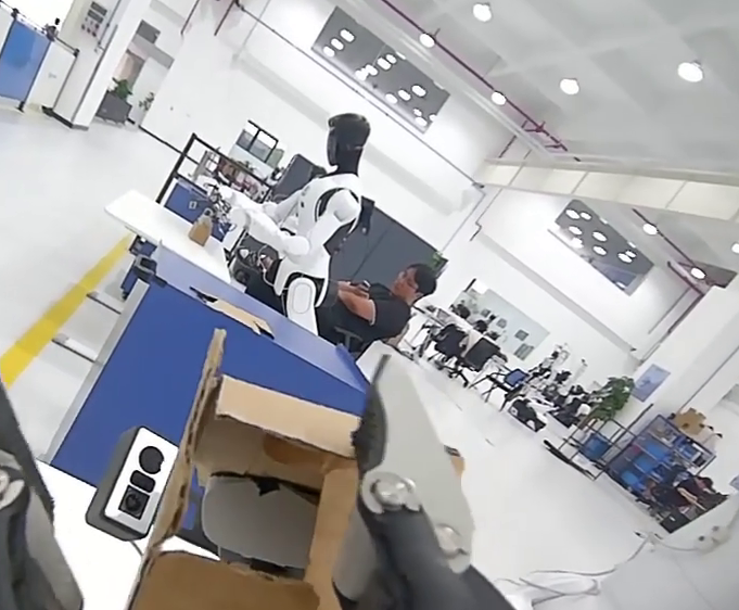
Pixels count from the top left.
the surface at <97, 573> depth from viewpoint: 0.44 metres
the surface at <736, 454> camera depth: 8.37 metres
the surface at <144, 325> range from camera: 1.01 metres
